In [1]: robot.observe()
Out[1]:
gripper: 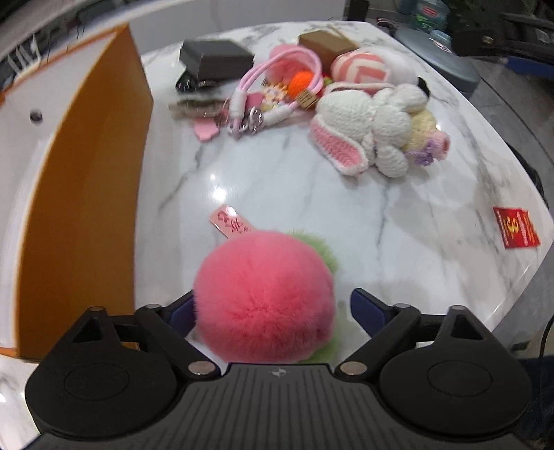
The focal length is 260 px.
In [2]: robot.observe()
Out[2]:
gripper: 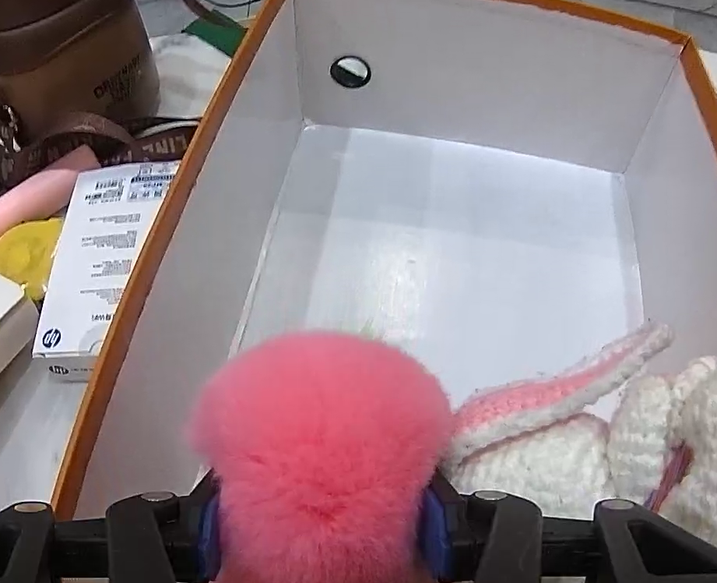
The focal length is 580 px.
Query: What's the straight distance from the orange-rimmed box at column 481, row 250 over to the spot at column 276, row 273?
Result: 0.109 metres
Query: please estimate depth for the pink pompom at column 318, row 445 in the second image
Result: 0.116 metres
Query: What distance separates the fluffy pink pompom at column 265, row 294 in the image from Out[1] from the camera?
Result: 0.116 metres
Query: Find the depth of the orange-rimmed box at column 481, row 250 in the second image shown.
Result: 0.308 metres
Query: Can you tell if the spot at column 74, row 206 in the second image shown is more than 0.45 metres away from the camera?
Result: nope
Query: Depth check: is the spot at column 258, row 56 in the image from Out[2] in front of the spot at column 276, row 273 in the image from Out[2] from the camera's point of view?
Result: yep
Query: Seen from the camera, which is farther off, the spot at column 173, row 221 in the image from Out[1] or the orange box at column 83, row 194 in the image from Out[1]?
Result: the spot at column 173, row 221 in the image from Out[1]
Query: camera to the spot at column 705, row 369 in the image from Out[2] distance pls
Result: 0.118 metres
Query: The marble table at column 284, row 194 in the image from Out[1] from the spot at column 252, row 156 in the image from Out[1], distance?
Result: 0.050 metres
